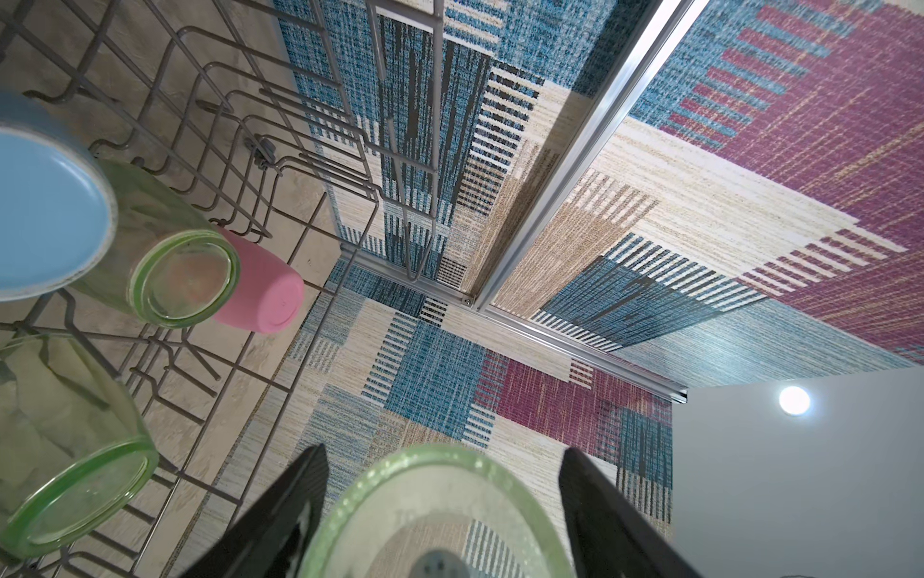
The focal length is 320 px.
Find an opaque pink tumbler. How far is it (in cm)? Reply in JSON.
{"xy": [261, 308], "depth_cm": 27.9}
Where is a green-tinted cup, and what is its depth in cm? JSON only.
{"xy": [78, 454], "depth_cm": 17.0}
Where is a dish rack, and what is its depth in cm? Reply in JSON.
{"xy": [271, 147], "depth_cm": 38.2}
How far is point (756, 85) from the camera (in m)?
0.282
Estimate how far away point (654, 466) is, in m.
0.767
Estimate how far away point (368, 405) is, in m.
0.743
